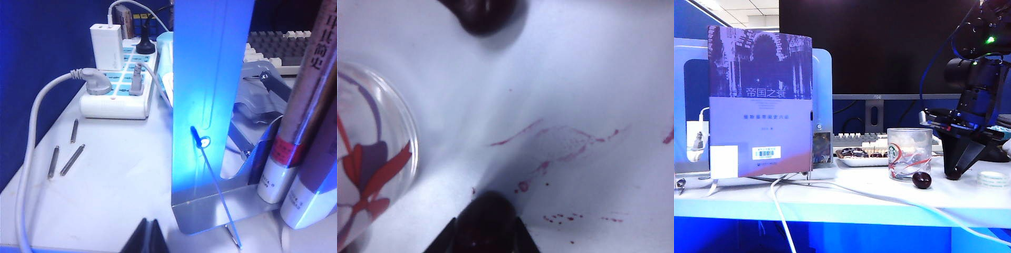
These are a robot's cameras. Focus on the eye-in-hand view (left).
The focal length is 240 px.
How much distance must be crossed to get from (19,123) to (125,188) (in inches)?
5.85

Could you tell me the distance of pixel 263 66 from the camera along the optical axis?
1.303 feet

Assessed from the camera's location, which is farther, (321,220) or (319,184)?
(321,220)

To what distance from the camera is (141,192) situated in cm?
26.7

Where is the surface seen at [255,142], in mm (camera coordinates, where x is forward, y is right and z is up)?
(320, 110, -21)

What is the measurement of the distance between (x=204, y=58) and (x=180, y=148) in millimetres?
72

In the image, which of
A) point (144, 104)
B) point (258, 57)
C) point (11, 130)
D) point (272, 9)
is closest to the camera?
point (11, 130)

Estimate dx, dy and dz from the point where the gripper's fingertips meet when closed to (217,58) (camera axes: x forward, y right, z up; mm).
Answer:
(57, 38, 82)

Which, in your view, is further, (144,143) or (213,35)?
(144,143)

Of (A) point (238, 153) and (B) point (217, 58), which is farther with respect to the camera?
(A) point (238, 153)

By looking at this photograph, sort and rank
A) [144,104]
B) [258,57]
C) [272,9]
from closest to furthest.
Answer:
[144,104] < [258,57] < [272,9]

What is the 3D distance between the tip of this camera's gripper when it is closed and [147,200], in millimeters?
169

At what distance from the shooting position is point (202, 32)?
5.47 inches

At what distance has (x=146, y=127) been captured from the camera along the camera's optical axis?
35.9 centimetres

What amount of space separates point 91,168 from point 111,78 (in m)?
0.17

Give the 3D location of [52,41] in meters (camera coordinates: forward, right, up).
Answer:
(0.339, -0.170, 0.121)

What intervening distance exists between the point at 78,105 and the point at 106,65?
3.40 inches

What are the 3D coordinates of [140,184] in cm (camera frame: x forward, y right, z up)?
(27.6, -3.8, -6.6)

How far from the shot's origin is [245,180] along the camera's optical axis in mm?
238

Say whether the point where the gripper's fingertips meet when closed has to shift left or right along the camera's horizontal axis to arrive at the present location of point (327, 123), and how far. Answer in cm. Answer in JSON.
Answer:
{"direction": "right", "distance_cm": 11.2}

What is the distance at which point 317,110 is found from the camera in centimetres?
16.0

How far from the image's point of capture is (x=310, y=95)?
0.16m

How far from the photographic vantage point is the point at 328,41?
13.8cm

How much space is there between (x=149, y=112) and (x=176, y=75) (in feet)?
0.79

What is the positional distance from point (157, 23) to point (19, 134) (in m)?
0.43

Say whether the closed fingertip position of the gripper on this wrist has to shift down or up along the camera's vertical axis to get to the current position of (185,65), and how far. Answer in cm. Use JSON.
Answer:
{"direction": "up", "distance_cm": 7.7}

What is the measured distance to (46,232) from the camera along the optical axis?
0.755ft
